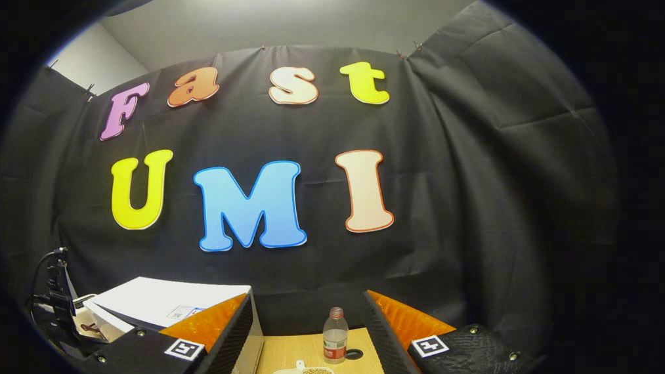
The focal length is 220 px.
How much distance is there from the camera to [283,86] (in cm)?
70.9

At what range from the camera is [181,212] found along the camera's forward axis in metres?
0.542

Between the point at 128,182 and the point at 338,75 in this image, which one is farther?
the point at 338,75

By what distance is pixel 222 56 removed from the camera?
0.666 metres

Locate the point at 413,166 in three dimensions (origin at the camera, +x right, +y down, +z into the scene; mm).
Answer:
(299, -91, 734)

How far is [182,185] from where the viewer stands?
0.558m

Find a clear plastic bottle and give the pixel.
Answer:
(335, 338)

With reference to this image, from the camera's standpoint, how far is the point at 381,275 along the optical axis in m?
0.625

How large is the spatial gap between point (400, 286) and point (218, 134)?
0.852 metres

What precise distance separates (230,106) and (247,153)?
0.230 m

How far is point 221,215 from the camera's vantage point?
581 mm

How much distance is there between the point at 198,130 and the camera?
599 mm

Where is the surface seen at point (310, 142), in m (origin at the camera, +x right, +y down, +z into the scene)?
(-0.072, -0.170, 0.691)

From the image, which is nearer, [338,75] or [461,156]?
[461,156]

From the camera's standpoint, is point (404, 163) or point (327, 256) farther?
point (404, 163)

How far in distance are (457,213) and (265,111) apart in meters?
0.789

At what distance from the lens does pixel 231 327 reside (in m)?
0.081

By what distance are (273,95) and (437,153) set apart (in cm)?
65.1
